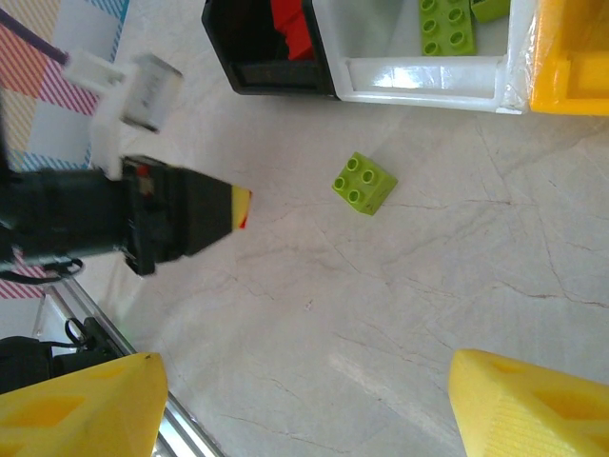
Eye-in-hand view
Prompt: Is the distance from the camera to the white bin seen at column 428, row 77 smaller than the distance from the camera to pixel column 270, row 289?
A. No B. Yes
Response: B

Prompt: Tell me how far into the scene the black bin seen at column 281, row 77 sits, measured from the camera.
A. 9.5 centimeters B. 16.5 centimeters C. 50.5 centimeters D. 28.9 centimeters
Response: D

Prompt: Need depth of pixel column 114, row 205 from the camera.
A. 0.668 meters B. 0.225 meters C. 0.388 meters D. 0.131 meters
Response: B

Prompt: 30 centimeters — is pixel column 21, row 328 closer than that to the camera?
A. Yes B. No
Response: B

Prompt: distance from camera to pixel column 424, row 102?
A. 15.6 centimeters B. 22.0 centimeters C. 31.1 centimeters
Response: B

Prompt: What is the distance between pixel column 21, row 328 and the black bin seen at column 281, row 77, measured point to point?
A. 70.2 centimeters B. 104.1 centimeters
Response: A

